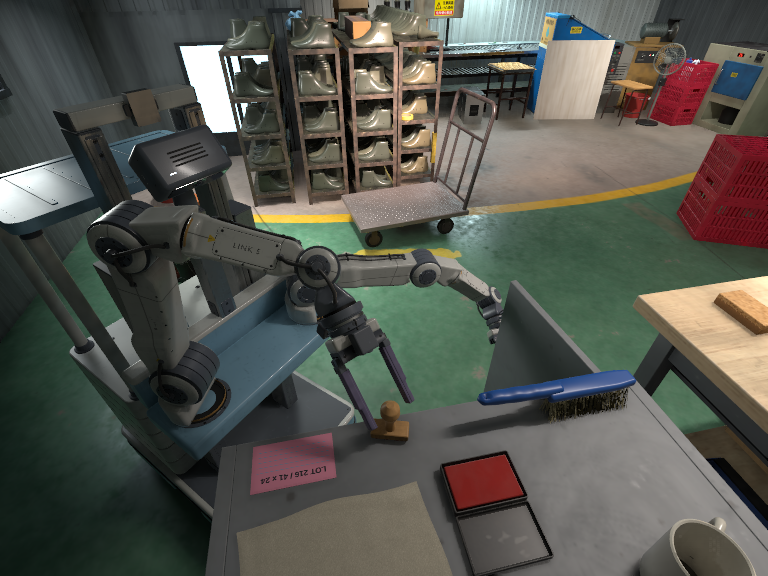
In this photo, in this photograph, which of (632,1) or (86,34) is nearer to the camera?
(86,34)

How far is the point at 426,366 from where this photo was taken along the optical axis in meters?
1.910

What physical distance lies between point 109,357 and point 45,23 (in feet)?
10.808

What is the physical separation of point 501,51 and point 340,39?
3.040 metres

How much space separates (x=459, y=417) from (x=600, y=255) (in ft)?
7.988

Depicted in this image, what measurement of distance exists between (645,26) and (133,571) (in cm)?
703.4

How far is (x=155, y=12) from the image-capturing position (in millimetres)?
3364

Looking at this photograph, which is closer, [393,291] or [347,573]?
[347,573]

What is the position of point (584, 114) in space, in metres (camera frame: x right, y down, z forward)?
(2.640, -2.285, 5.125)

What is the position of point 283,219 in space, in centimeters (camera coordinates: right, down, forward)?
(-79.7, -54.3, 308.6)

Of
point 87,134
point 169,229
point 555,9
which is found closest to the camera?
point 169,229

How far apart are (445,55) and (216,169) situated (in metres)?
5.177

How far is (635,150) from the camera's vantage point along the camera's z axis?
13.868 ft

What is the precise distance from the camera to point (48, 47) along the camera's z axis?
2802 millimetres

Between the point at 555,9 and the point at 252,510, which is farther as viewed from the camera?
the point at 555,9

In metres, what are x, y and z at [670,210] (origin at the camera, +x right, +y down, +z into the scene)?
(2.317, -0.627, 3.148)

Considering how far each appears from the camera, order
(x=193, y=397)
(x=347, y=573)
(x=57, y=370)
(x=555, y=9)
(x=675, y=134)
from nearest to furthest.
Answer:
(x=347, y=573), (x=193, y=397), (x=57, y=370), (x=675, y=134), (x=555, y=9)

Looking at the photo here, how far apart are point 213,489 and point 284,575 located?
2.954 feet

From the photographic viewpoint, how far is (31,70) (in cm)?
258.9

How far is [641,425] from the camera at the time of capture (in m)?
0.657

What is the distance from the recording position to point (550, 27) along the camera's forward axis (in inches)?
186.34

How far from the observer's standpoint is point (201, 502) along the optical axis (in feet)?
3.982

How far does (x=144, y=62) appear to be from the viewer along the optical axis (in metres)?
3.562
